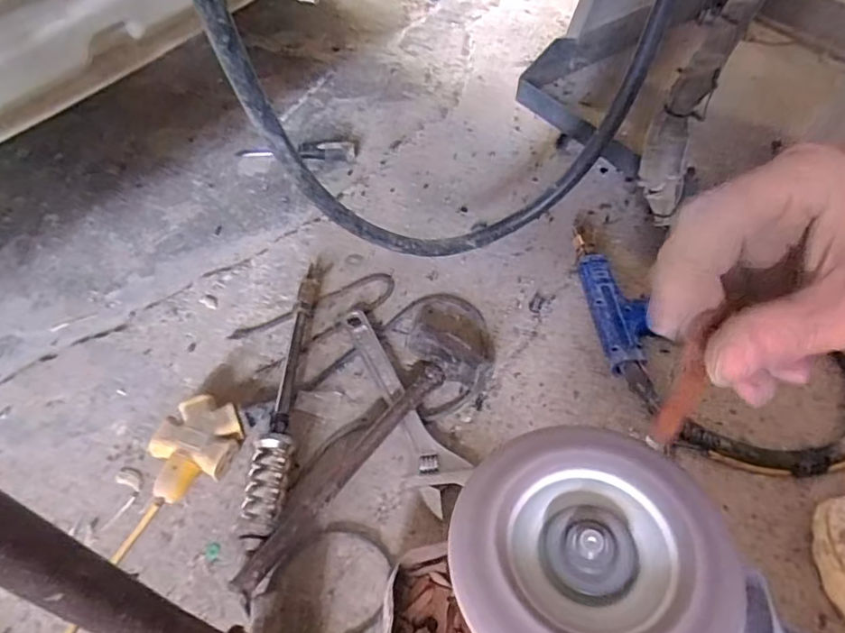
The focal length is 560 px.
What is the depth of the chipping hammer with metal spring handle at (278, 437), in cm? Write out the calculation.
Edges: (318, 260), (252, 553)
Physical size ≈ 35.7 cm
Size in the image = √((318 − 252)² + (553 − 260)²) = 300 px
Distance = focal length × physical size / size in the image = 560 × 35.7 / 300 = 66.6 cm
